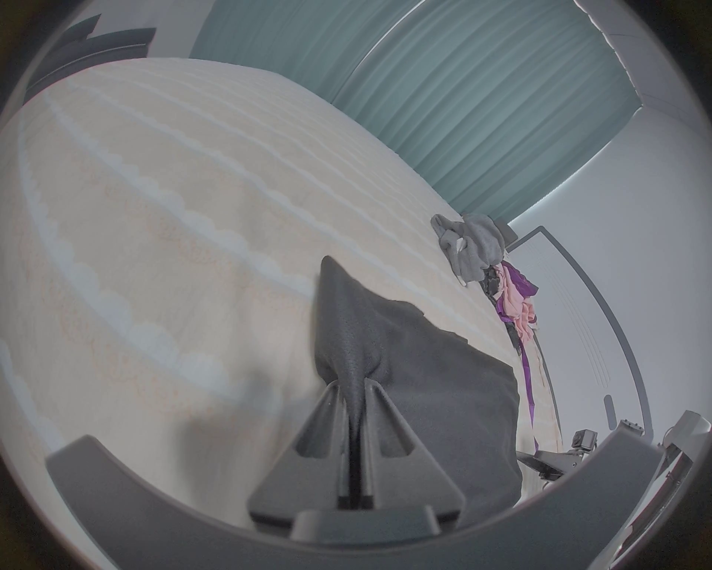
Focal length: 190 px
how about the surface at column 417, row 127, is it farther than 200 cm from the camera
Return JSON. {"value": false}
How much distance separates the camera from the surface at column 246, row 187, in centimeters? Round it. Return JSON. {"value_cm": 15}
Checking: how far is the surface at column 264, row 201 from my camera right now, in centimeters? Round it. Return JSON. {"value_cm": 15}
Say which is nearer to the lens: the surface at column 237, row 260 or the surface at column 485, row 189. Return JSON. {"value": "surface at column 237, row 260"}
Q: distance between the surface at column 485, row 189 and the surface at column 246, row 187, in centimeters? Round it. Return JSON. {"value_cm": 177}
